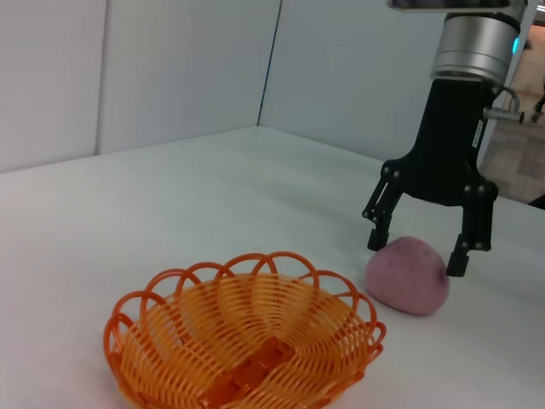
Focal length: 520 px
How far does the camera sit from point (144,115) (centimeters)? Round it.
62
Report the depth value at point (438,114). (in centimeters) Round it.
35
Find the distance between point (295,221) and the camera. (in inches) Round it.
20
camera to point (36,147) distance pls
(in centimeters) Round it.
51
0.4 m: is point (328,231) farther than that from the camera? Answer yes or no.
yes
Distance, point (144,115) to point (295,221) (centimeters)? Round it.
24
